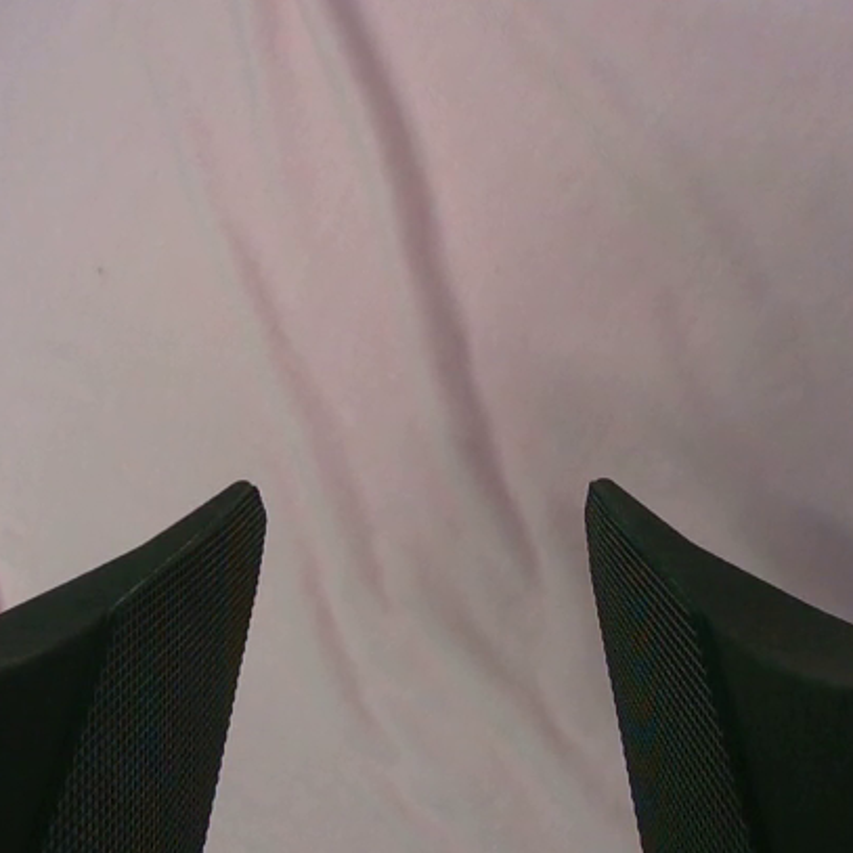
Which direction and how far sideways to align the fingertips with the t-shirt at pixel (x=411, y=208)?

left 0.5 cm

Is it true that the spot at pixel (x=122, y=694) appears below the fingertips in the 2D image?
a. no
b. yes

b

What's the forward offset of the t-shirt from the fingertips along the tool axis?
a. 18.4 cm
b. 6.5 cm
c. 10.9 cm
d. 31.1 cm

c

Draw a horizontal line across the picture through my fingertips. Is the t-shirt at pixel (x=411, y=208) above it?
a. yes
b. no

a

